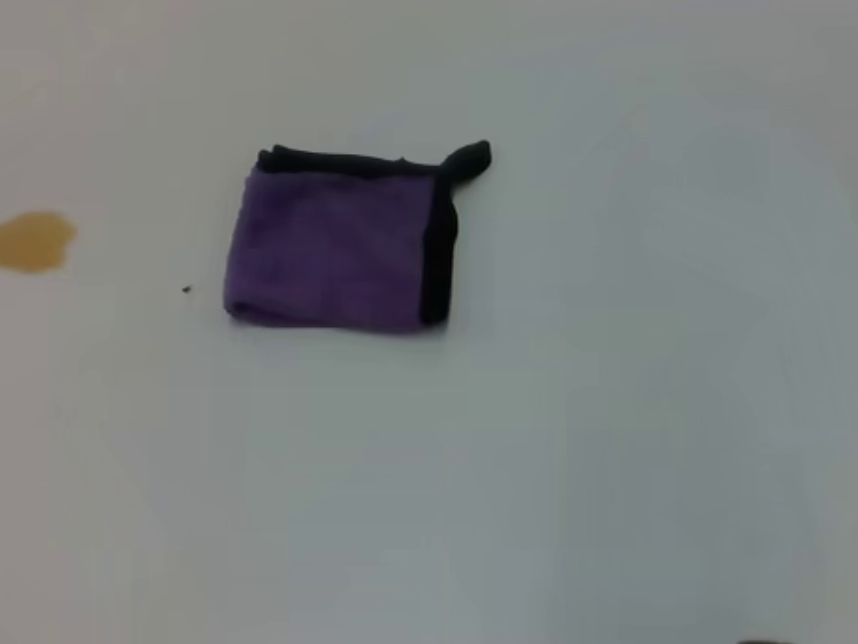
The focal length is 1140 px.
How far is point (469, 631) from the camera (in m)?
0.493
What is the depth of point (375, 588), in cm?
50.3
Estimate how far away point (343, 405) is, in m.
0.550
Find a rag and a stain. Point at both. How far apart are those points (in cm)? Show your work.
Rag: at (341, 241), depth ≈ 58.2 cm
Stain: at (32, 241), depth ≈ 59.7 cm
Gap across the image ≈ 16.1 cm
Depth gap = 59.7 - 58.2 = 1.5 cm
Straight-line distance = sqrt(gap across the image^2 + depth gap^2) = sqrt(16.1^2 + 1.5^2) = 16.2 cm
